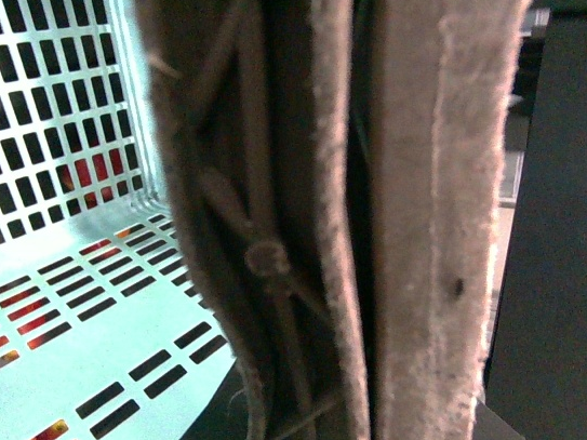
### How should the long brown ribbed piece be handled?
Grip it firmly by its outer edges and move it slowly so it doesn't knock into anything nearby.

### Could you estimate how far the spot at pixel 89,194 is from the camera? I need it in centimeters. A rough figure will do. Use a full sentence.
The spot at pixel 89,194 sits 34 centimeters from the camera.

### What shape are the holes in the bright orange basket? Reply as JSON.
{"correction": "the basket is pale mint green, not bright orange", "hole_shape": "rectangular slots with rounded corners"}

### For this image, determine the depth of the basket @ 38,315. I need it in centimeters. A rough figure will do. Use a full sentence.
Looking through the camera, the basket @ 38,315 is about 27 centimeters away.

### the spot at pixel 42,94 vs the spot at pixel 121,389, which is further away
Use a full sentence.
As for the spot at pixel 42,94 and the spot at pixel 121,389, the farther away is the spot at pixel 42,94.

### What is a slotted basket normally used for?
It is normally used to hold, sort and carry small items.

